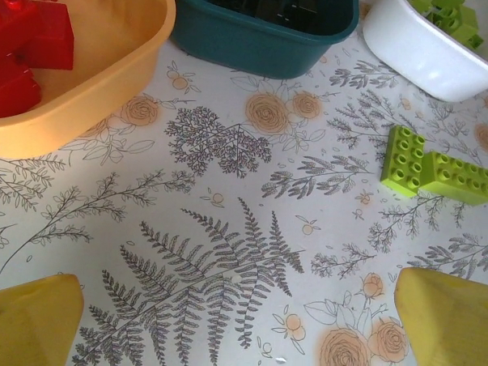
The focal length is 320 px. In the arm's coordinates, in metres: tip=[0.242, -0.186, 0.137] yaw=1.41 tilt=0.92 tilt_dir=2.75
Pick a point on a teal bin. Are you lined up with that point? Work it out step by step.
Teal bin: pixel (239, 41)
Going straight down, the gripper lands at: (181, 304)
Gap right in the image: about 0.026 m
Gap up in the image: about 0.185 m
Image right, in the arm's axes = (cos(yaw), sin(yaw)) = (cos(1.41), sin(1.41)) = (0.160, 0.987)
Image up, in the arm's axes = (-sin(yaw), cos(yaw)) = (-0.987, 0.160)
Move = gap right * image right + gap up * image up = 0.026 * (0.160, 0.987) + 0.185 * (-0.987, 0.160) = (-0.178, 0.055) m
New position = tip + move = (0.242, -0.186) + (-0.178, 0.055) = (0.064, -0.131) m
Length of the move = sqrt((-0.178)^2 + 0.055^2) = 0.186 m
Lined up (within 0.02 m)? 0.186 >= 0.02, so no
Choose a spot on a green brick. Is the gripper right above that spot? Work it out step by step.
Green brick: pixel (404, 155)
Going straight down, the gripper lands at: (181, 304)
Gap right in the image: about 0.188 m
Gap up in the image: about 0.123 m
Image right, in the arm's axes = (cos(yaw), sin(yaw)) = (cos(1.41), sin(1.41)) = (0.160, 0.987)
Image up, in the arm's axes = (-sin(yaw), cos(yaw)) = (-0.987, 0.160)
Move = gap right * image right + gap up * image up = 0.188 * (0.160, 0.987) + 0.123 * (-0.987, 0.160) = (-0.091, 0.205) m
New position = tip + move = (0.242, -0.186) + (-0.091, 0.205) = (0.151, 0.019) m
Length of the move = sqrt((-0.091)^2 + 0.205^2) = 0.224 m
Lined up (within 0.02 m)? 0.224 >= 0.02, so no
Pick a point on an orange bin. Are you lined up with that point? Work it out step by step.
Orange bin: pixel (121, 15)
Going straight down, the gripper lands at: (181, 304)
Gap right in the image: about -0.065 m
Gap up in the image: about 0.214 m
Image right, in the arm's axes = (cos(yaw), sin(yaw)) = (cos(1.41), sin(1.41)) = (0.160, 0.987)
Image up, in the arm's axes = (-sin(yaw), cos(yaw)) = (-0.987, 0.160)
Move = gap right * image right + gap up * image up = -0.065 * (0.160, 0.987) + 0.214 * (-0.987, 0.160) = (-0.222, -0.030) m
New position = tip + move = (0.242, -0.186) + (-0.222, -0.030) = (0.020, -0.216) m
Length of the move = sqrt((-0.222)^2 + (-0.030)^2) = 0.224 m
Lined up (within 0.02 m)? 0.224 >= 0.02, so no
